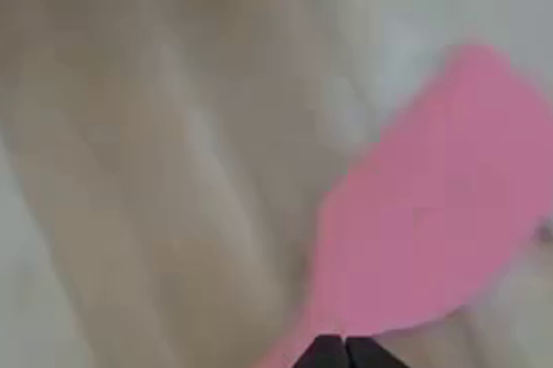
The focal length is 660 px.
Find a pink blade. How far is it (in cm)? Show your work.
Pixel: (442, 200)
Opposite edges: (336, 320), (540, 93)
Span in pixels = √((540 − 336)² + (320 − 93)²) = 305 px
Actual span ≈ 6.8 cm
Depth = focal length × actual span / span in pixels = 660 × 6.8 / 305 = 14.7 cm
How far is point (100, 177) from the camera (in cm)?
14.7
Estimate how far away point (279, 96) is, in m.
0.147
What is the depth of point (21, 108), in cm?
14.8
